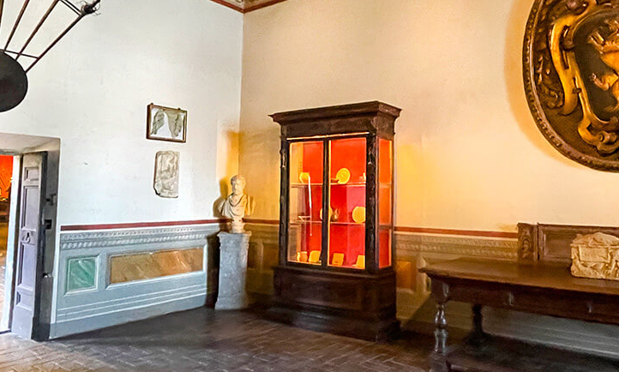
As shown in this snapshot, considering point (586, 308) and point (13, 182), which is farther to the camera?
point (13, 182)

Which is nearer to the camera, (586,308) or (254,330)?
(586,308)

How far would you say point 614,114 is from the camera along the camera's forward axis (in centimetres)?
418

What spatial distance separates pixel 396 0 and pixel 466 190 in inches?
94.1

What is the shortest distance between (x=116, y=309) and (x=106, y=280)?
1.14ft

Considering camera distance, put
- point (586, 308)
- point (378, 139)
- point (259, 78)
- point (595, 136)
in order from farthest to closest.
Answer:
1. point (259, 78)
2. point (378, 139)
3. point (595, 136)
4. point (586, 308)

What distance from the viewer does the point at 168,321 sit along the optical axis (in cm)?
608

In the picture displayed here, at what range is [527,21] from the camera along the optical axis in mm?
4636

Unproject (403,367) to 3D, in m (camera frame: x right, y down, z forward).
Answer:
(0.82, 1.54, 4.37)

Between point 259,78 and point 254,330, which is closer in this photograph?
point 254,330

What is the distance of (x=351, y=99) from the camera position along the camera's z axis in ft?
19.8

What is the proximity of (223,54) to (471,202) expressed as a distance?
4.03 metres

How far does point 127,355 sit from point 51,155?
2254 millimetres

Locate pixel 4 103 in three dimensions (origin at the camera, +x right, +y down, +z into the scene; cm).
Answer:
(-293, -82, 512)

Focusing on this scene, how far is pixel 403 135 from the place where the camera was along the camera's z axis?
220 inches

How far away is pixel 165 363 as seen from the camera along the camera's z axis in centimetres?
462

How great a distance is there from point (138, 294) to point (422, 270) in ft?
11.7

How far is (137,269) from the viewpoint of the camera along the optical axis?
6252 mm

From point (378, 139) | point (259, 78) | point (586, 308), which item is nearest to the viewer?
point (586, 308)

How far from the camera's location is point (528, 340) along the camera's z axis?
15.4 feet

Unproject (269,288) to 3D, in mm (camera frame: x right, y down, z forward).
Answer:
(-490, 1329, 6837)

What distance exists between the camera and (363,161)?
544cm

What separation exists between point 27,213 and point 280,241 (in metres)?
2.73
